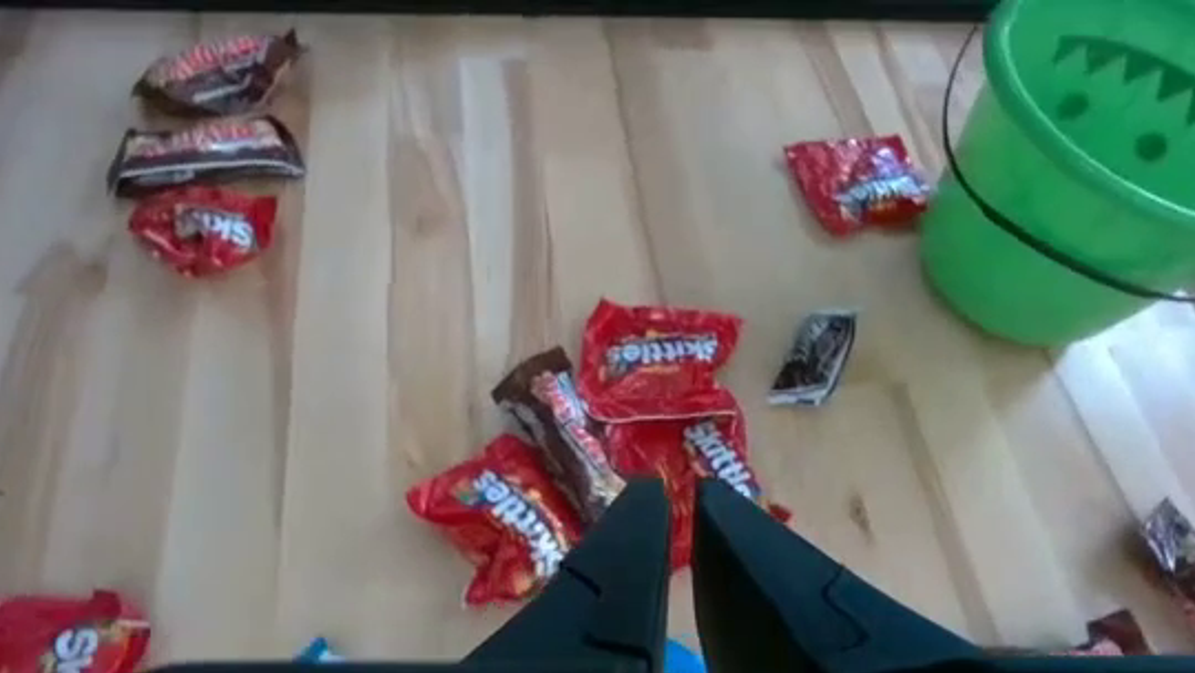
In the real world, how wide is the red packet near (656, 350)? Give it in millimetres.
64 millimetres.

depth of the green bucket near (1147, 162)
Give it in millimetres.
388 millimetres.

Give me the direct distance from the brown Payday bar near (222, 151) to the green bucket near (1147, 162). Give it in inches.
19.5 inches.

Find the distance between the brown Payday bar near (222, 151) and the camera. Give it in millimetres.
374 millimetres.

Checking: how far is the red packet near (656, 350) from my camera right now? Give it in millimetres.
349 millimetres.

